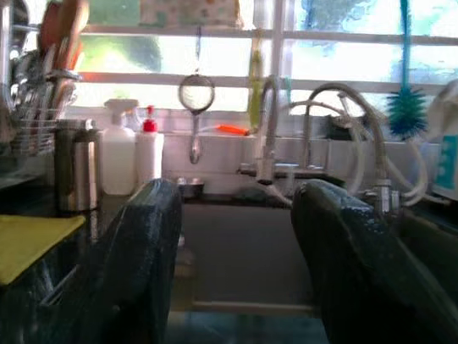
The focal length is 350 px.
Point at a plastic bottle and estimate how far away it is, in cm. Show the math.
Location: (118, 169)
Endpoints: (118, 194), (120, 99)
Span in pixels = sqrt((120 - 118)**2 + (194 - 99)**2) = 95 px
Physical span ~ 19.4 cm
Depth = focal length * physical span / span in pixels = 350 * 19.4 / 95 = 71.5 cm
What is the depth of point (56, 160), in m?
0.57
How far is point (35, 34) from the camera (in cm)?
69.8
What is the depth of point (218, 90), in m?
0.79
